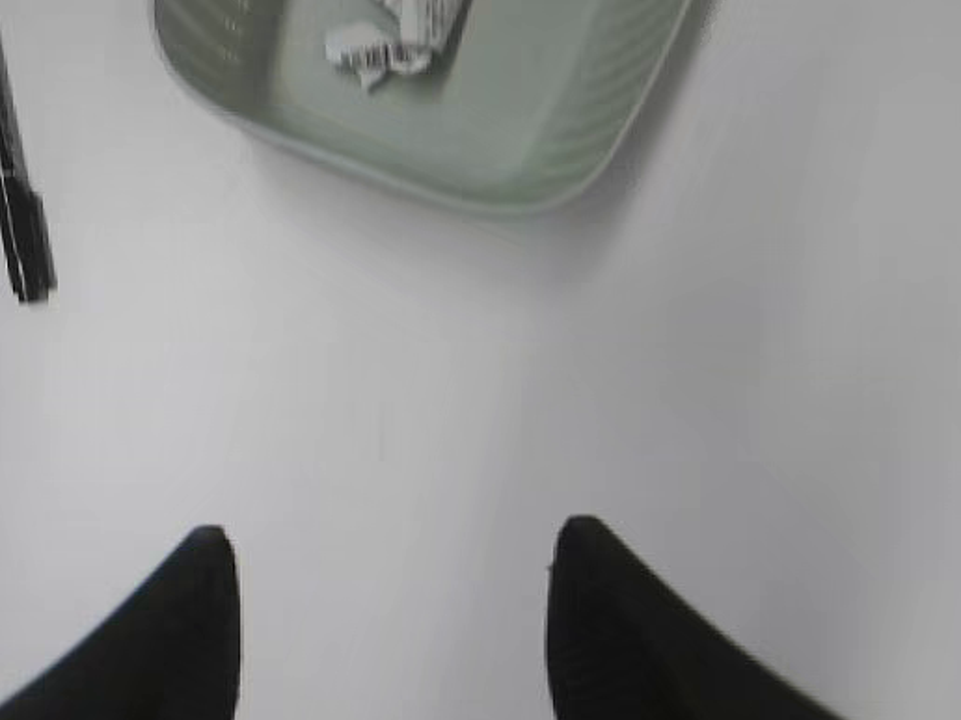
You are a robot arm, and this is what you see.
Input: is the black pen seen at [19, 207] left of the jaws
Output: Yes
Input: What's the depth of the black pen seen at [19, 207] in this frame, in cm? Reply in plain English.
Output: The camera is 34.5 cm from the black pen seen at [19, 207].
